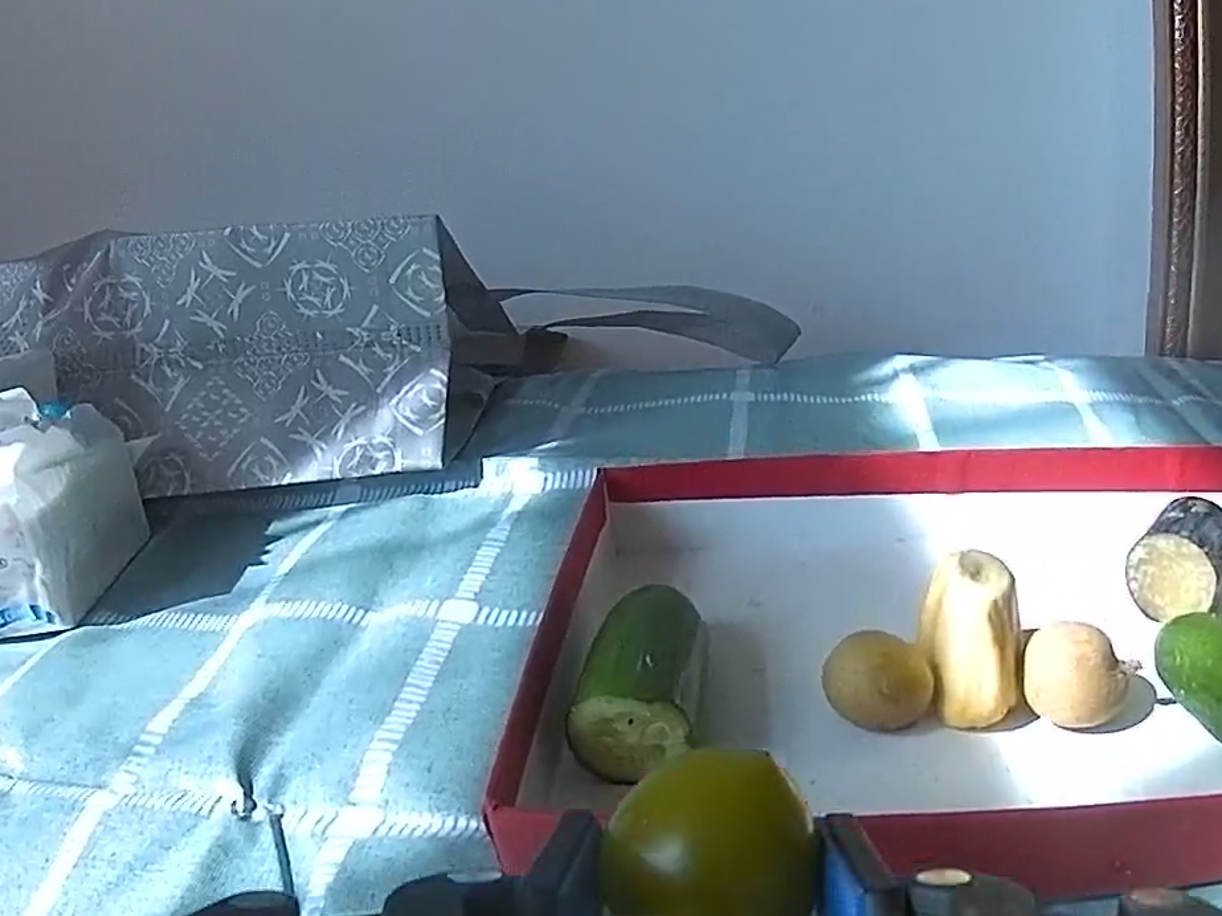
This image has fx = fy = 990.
If you use the small round yellow fruit at column 879, row 681 as a reference, is the grey patterned bag at column 269, row 352 on the left or the right in the photo?
(a) right (b) left
b
In the image, does the small round yellow fruit at column 879, row 681 appear up or down from the grey patterned bag at column 269, row 352?
(a) down (b) up
a
With the gripper camera view in mind, would the small round yellow fruit at column 879, row 681 be narrower than 0.8 in?
(a) No (b) Yes
a
The grey patterned bag at column 269, row 352 is staying where it is; to get the small round yellow fruit at column 879, row 681 there, must it go farther from the camera or closer to it?
(a) farther (b) closer
a
